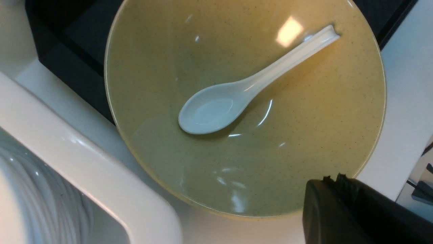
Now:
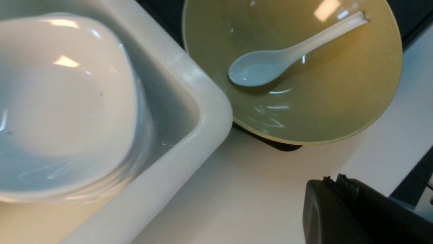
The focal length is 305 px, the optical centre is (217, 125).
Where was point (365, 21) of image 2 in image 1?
[336, 37]
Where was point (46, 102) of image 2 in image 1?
out of view
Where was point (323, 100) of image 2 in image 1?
[296, 136]
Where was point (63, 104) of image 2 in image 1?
out of view
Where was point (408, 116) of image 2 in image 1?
[391, 133]
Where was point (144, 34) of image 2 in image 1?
[31, 134]
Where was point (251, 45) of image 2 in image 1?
[203, 77]
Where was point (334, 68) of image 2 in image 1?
[304, 94]
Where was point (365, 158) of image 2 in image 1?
hidden
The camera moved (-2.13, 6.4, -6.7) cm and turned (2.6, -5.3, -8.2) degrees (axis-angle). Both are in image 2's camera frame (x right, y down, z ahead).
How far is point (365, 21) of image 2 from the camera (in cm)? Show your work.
In image 1: (336, 37)
Lens distortion: small
Corrected for the turn = (336, 37) rotated by (-2.6, 5.3, 8.2) degrees = (379, 69)
Shift in y = 69 − 21 = 48 px
Pixels from centre = 69 − 125 = -56 px
Depth = (focal length × move down − pixels from centre × move ahead) ÷ shift = (305 × 6.4 − (-56) × (-6.7)) ÷ 48 = (1952 − 375.2) ÷ 48 = 1576.8 ÷ 48 = 32.9 cm
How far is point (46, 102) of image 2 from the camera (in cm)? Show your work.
In image 1: out of view, so can't triangulate
Depth by eye ≈ 21.7 cm
